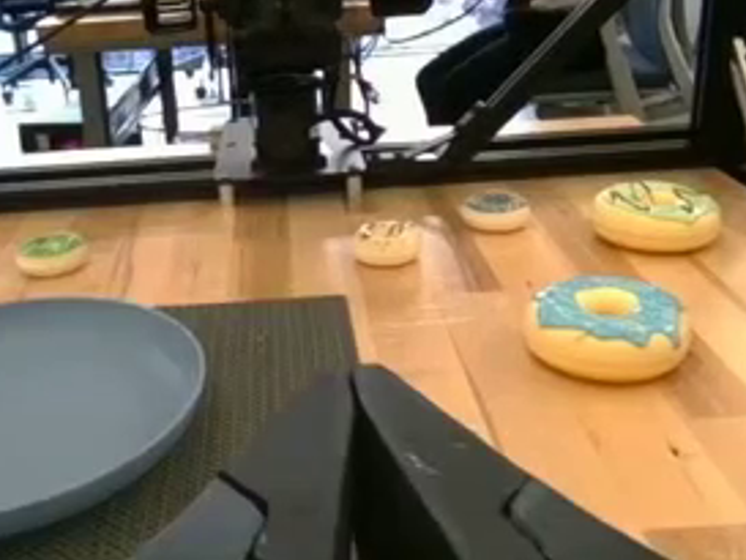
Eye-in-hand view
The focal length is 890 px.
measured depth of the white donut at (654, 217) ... 58.8 centimetres
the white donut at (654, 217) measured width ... 8.0 centimetres
